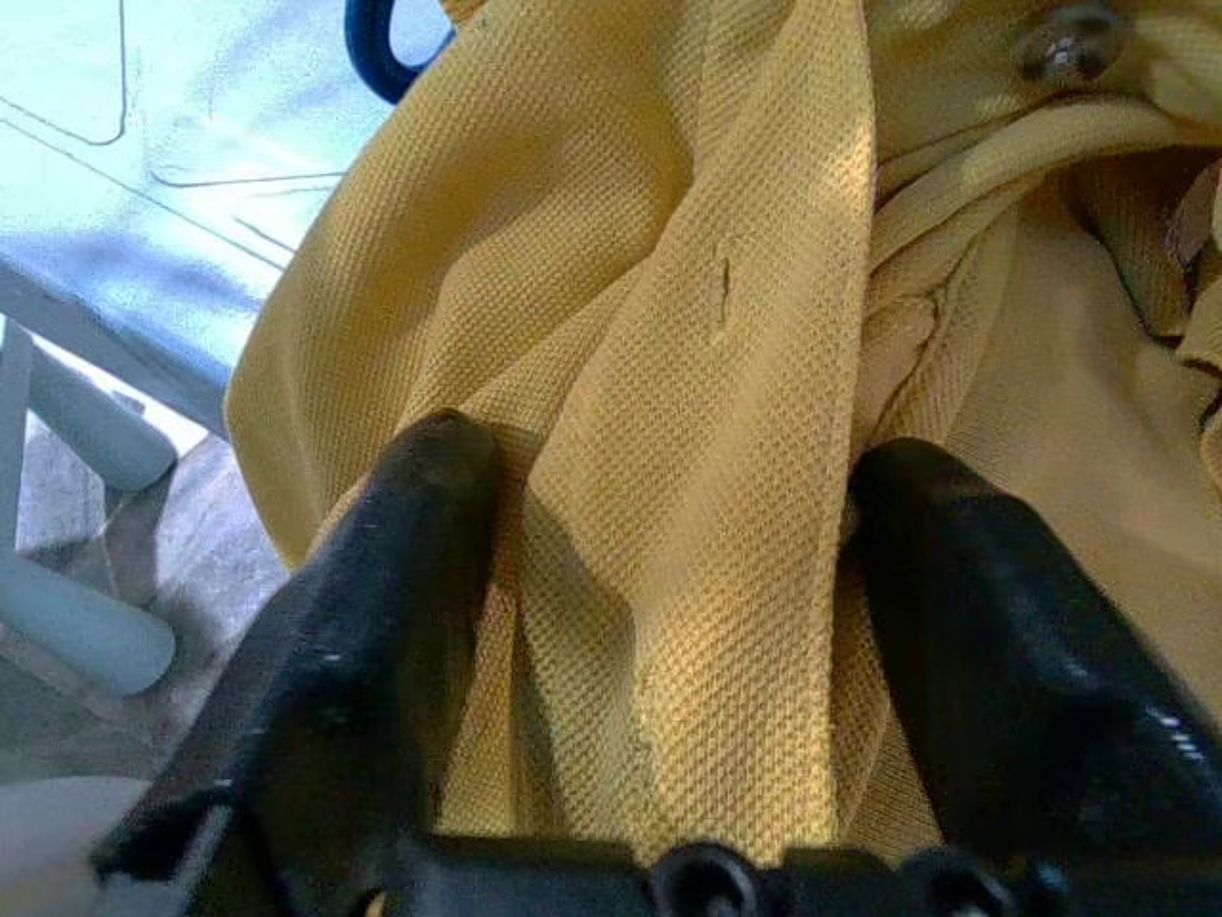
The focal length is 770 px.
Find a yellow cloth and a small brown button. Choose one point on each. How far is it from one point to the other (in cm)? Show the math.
Yellow cloth: at (711, 247), depth ≈ 8.9 cm
Small brown button: at (1072, 42), depth ≈ 8.9 cm
Difference in the image plane ≈ 4.8 cm
Depth difference = 8.9 - 8.9 = 0.0 cm
Straight-line distance = √(difference in the image plane² + depth difference²) = √(4.8² + 0.0²) = 4.8 cm
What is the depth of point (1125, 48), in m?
0.088
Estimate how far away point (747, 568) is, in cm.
7.2
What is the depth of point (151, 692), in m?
0.815
